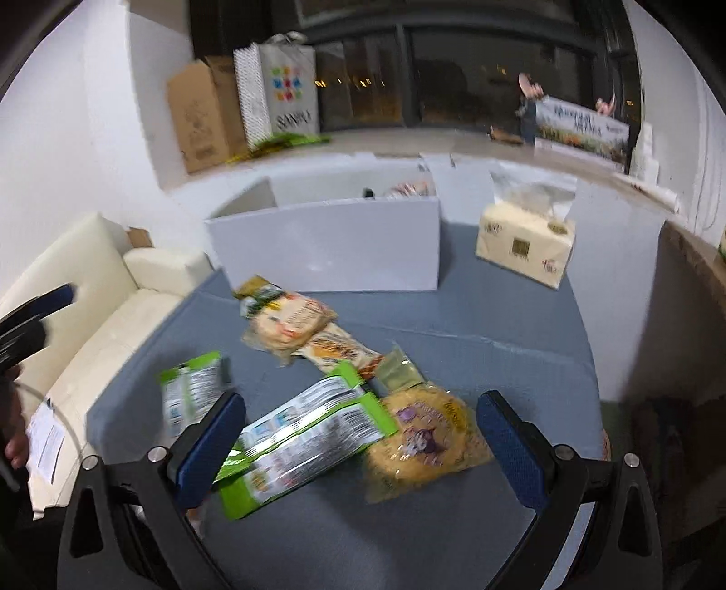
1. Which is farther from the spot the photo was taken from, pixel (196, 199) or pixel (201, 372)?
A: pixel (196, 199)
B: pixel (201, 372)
A: pixel (196, 199)
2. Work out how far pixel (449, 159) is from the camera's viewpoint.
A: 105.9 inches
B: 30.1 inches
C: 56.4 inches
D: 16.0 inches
D: 16.0 inches
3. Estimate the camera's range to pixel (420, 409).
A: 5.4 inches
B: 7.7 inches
B: 7.7 inches
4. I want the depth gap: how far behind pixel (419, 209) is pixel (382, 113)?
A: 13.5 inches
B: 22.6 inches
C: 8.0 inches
B: 22.6 inches
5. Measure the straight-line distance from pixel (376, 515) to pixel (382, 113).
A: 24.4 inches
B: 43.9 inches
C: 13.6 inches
B: 43.9 inches
